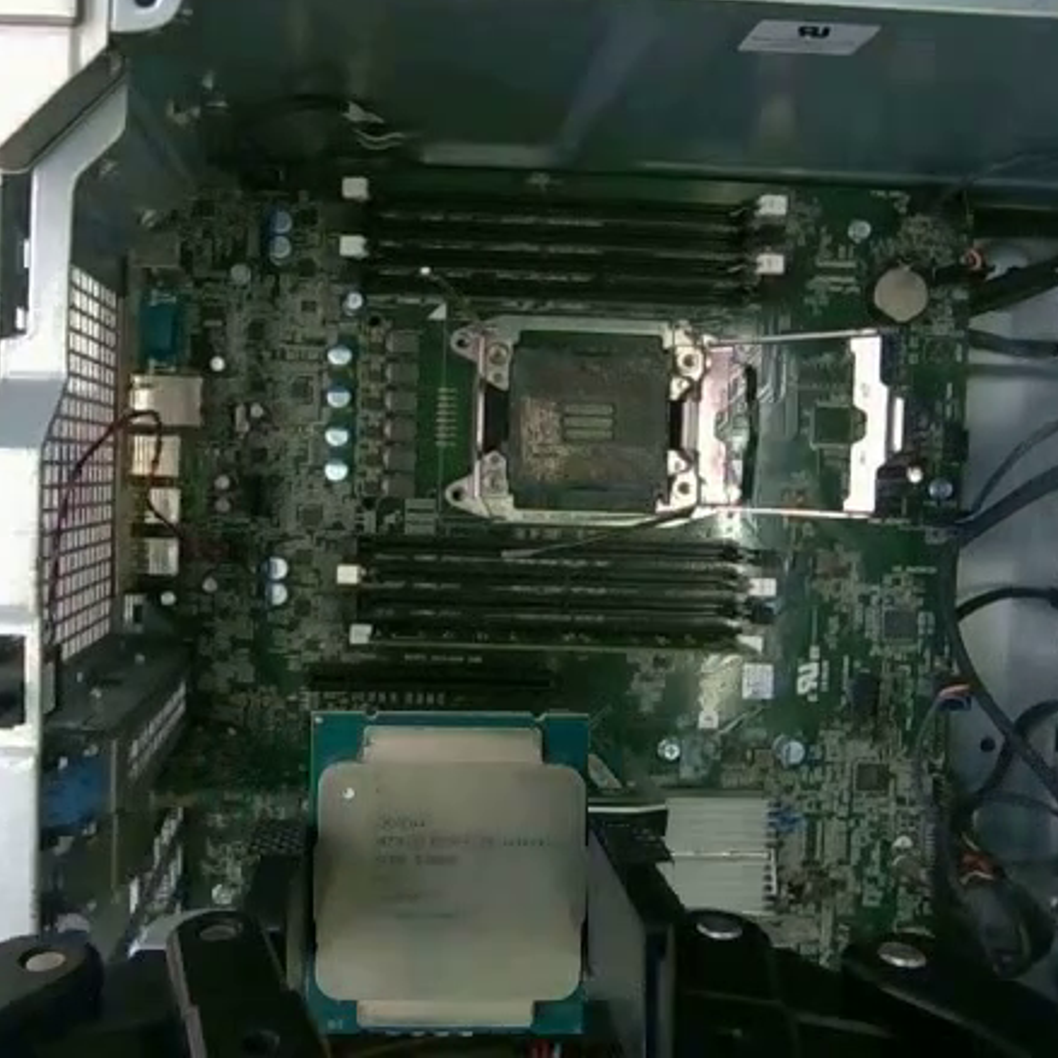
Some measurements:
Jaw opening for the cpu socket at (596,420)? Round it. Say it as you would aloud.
Nine centimetres.
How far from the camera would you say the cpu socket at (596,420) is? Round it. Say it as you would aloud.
Thirty-five centimetres.
